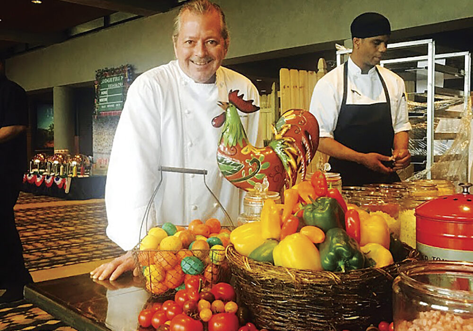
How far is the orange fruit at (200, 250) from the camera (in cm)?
116.2
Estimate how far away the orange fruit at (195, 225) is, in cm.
135.9
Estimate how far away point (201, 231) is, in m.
1.330
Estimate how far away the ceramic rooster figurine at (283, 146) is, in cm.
138.9
